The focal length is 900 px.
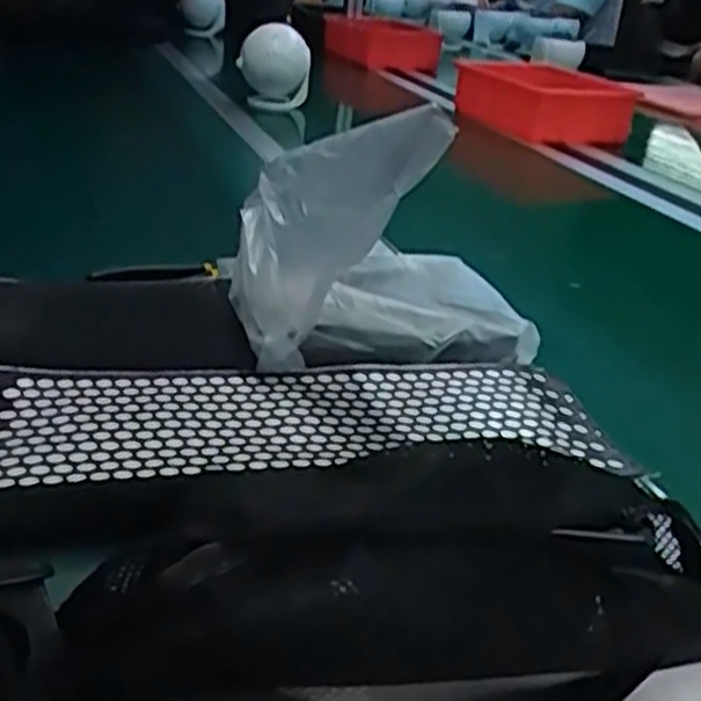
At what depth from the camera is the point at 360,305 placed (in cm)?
64.0

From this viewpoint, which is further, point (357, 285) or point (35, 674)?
point (357, 285)

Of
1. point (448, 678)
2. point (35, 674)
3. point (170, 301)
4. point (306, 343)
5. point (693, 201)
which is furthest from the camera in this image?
point (693, 201)

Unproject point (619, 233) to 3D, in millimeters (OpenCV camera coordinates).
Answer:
(460, -200, 1560)

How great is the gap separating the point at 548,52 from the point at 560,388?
4.954 ft

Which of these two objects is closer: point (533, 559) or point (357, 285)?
point (533, 559)

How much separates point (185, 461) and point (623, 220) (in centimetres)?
124.4

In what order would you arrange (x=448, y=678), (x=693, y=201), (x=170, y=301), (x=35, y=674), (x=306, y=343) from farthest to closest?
(x=693, y=201)
(x=170, y=301)
(x=306, y=343)
(x=448, y=678)
(x=35, y=674)

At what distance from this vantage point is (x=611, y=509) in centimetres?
41.0

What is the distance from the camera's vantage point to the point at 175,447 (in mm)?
484

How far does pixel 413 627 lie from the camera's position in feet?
1.21

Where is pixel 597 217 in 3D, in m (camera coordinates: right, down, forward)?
(0.412, -0.223, 1.523)

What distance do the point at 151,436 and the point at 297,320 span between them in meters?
0.12

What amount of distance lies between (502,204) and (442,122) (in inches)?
41.63

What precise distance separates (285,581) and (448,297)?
37.1 cm

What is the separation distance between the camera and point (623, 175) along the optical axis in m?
1.49

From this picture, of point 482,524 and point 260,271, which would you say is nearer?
point 482,524

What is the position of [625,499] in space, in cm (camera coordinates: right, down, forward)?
(12.5, 6.8, 41.4)

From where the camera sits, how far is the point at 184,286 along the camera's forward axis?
68.7cm

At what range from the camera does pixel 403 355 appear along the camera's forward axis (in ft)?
2.01

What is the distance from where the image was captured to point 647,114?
1919mm

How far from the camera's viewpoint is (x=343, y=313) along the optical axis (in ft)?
2.02

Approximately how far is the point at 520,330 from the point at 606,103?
91.8 cm
